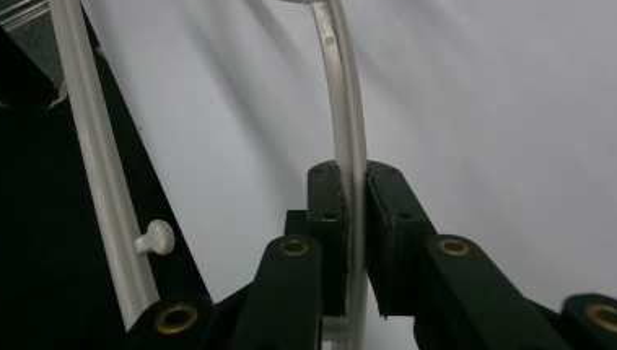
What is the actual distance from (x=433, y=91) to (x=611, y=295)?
120mm

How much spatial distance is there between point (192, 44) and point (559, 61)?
20.6 centimetres

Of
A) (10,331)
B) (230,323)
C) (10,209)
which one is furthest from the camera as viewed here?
(10,209)

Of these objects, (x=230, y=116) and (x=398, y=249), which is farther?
(x=230, y=116)

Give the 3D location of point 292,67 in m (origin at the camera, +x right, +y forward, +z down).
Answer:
(-0.009, 0.200, -0.061)

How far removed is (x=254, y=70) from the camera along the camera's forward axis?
20.2 centimetres

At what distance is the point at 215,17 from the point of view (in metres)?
0.22

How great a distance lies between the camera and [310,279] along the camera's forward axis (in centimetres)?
6.3

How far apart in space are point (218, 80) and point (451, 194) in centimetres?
14.0

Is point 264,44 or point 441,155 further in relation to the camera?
point 264,44

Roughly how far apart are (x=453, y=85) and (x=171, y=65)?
161 millimetres

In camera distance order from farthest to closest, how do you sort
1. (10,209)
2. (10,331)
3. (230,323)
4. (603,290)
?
(10,209) > (10,331) > (603,290) > (230,323)

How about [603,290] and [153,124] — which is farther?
[153,124]

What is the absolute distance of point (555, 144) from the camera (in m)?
0.17

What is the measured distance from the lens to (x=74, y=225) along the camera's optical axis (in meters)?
0.22

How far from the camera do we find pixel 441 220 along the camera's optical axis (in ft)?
0.54

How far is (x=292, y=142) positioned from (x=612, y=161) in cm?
15.5

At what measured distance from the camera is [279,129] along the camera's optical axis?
0.618ft

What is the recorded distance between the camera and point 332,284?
7.9cm

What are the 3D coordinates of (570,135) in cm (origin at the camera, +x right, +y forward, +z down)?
(12.9, 16.9, -1.9)

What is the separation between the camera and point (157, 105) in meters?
0.20

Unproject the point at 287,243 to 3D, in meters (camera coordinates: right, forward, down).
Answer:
(-0.004, 0.073, 0.014)

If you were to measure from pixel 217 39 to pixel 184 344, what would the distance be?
0.20m
